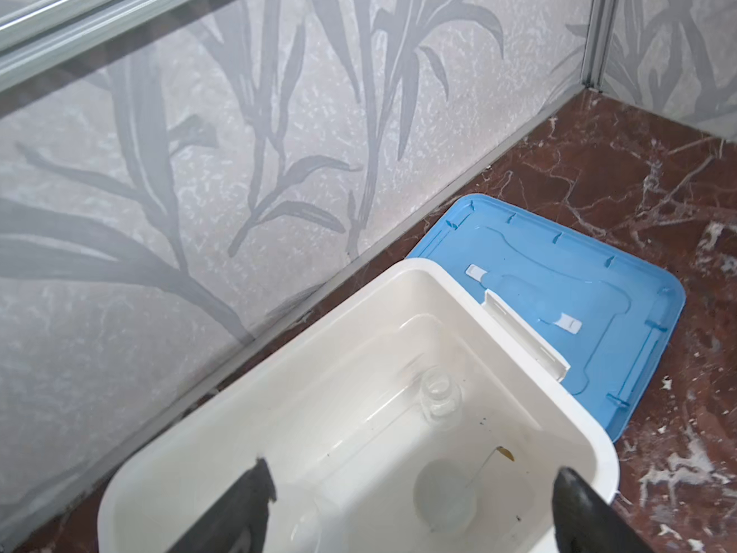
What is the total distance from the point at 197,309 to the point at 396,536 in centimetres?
35.6

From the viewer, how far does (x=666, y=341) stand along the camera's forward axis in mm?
391

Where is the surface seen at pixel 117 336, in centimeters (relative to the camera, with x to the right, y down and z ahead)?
(-29.4, 6.7, 48.3)

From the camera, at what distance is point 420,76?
1.746ft

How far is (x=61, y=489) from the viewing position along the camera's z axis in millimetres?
546

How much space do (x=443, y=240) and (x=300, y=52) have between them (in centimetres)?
30.2

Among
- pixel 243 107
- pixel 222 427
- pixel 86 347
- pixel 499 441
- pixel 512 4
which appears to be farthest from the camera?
pixel 512 4

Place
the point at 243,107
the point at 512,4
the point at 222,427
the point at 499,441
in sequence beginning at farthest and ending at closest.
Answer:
1. the point at 512,4
2. the point at 243,107
3. the point at 499,441
4. the point at 222,427

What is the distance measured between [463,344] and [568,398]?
113 millimetres

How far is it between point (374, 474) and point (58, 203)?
400 mm

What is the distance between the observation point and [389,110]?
20.96 inches

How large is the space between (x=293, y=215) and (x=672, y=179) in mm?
572

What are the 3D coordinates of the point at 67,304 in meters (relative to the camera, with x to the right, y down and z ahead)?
(-0.313, 0.028, 0.433)

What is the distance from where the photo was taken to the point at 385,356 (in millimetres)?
414

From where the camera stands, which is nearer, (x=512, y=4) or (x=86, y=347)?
(x=86, y=347)

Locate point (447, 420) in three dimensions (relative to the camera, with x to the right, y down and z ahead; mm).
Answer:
(94, 157, 430)

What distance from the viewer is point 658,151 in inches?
22.27

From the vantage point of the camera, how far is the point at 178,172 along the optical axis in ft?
1.397

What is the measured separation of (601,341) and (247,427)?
15.80 inches

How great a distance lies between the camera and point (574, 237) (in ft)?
1.673

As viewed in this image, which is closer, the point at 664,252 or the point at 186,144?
the point at 186,144

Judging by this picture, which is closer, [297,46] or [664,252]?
[297,46]

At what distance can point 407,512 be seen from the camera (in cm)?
39.2
